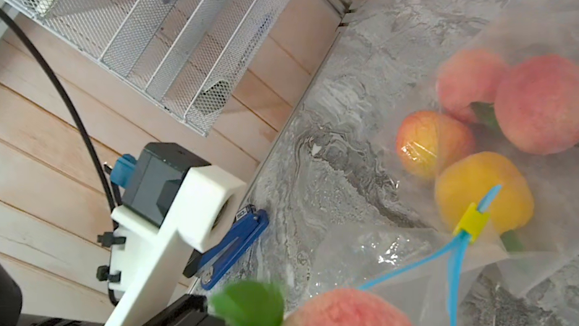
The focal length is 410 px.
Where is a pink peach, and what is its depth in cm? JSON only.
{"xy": [545, 100], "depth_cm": 33.6}
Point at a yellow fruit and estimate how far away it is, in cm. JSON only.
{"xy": [484, 170], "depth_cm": 34.1}
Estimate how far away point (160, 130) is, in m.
0.723
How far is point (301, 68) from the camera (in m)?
0.819
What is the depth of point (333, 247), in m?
0.514
